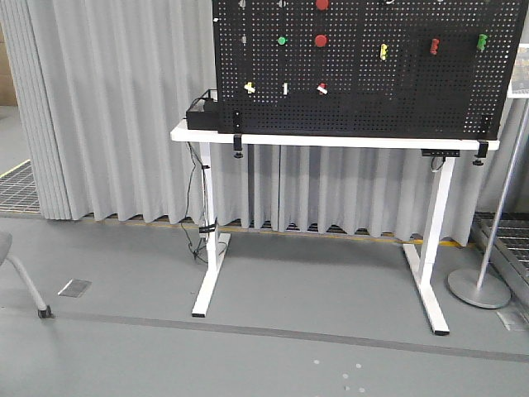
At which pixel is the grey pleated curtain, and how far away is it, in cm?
(109, 83), 222.0 cm
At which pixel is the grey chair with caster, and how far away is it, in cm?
(6, 237), 160.5 cm
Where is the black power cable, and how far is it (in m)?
(195, 161), 2.280 m
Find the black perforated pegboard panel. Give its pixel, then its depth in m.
(365, 68), 1.376 m
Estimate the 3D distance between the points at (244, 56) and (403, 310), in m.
1.336
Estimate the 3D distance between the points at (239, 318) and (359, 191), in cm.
96.9
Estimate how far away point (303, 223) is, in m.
2.393
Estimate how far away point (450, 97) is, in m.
1.382
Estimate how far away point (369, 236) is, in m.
2.401
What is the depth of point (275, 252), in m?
2.296
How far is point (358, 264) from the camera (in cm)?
222.2
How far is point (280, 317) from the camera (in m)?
1.861
